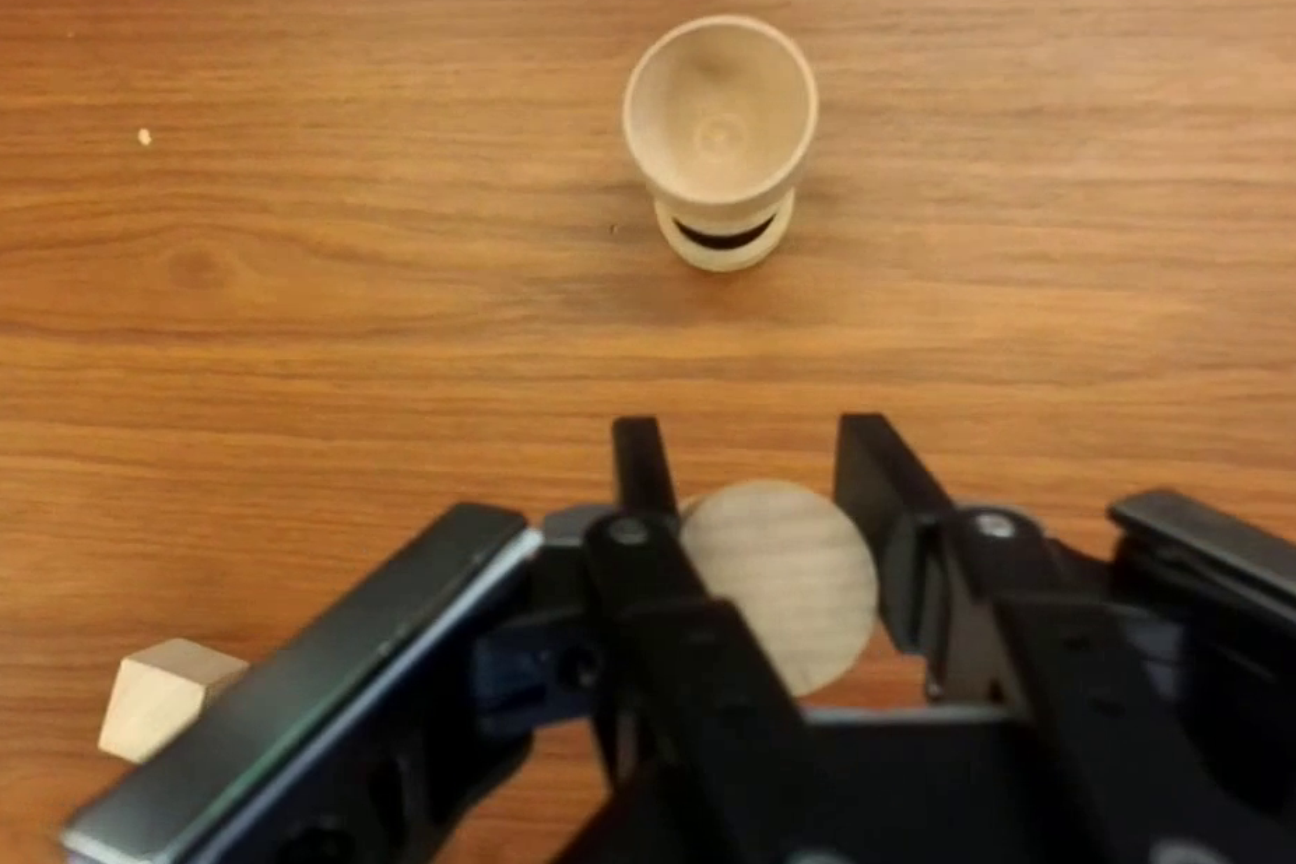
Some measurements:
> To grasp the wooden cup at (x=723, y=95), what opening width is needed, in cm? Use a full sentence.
In reality, the wooden cup at (x=723, y=95) is 4.5cm wide.
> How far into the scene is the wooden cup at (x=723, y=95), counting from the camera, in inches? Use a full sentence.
Measured from the camera, the wooden cup at (x=723, y=95) is 9.9in away.
